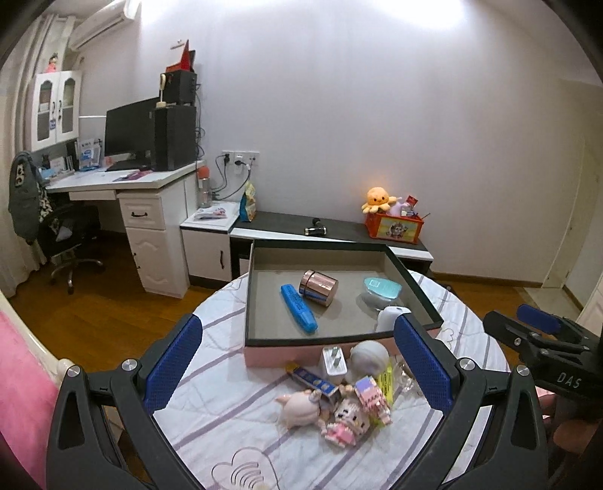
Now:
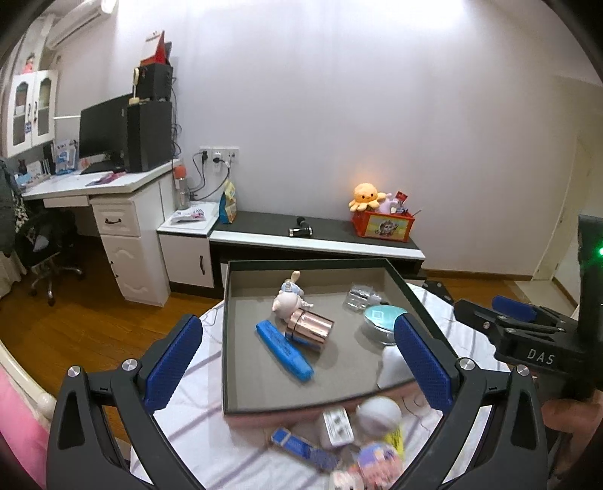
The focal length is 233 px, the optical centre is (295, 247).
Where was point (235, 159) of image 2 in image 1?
[255, 162]
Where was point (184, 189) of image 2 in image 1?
[206, 189]
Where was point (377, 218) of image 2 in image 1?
[388, 220]
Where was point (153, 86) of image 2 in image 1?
[179, 91]
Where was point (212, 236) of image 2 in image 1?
[232, 233]
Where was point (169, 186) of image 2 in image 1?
[193, 185]
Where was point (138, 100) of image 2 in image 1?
[165, 104]
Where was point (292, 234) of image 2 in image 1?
[308, 233]
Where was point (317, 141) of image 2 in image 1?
[332, 147]
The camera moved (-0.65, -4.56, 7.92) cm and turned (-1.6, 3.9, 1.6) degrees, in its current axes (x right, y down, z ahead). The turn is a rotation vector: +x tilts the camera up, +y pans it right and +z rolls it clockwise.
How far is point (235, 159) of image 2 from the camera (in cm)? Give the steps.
In image 1: (255, 162)
Lens distortion: too large to triangulate
Estimated depth ≈ 125.1 cm
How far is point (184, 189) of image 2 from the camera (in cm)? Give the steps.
In image 1: (206, 189)
Lens distortion: too large to triangulate
Estimated depth ≈ 120.8 cm
